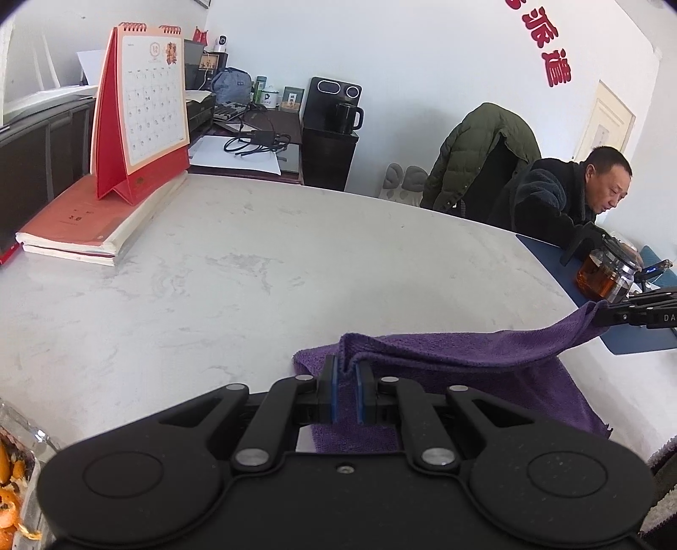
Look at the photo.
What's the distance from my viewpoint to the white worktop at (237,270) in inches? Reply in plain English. The white worktop at (237,270) sits about 13 inches away.
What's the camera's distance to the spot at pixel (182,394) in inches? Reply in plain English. Estimated at 8 inches.
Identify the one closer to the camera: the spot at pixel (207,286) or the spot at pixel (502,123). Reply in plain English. Closer: the spot at pixel (207,286)
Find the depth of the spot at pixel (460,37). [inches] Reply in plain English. 57 inches or so.
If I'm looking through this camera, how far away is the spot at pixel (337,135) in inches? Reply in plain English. It's about 61 inches away.
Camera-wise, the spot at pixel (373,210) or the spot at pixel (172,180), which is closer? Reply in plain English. The spot at pixel (172,180) is closer.
